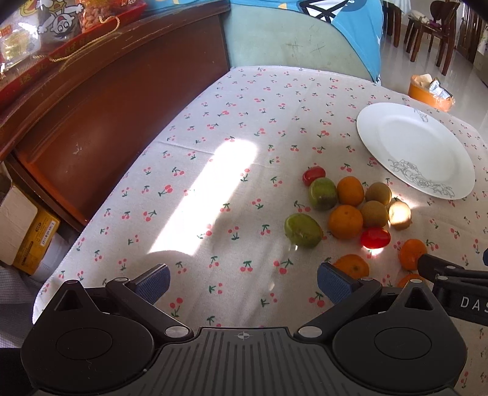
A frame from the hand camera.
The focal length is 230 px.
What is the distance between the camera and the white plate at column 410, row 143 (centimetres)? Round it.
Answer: 26 cm.
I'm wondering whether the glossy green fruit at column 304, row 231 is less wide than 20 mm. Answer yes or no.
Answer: No.
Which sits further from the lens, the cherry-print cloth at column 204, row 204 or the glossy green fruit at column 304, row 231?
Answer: The cherry-print cloth.
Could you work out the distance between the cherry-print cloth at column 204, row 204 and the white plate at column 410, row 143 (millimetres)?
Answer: 301 mm.
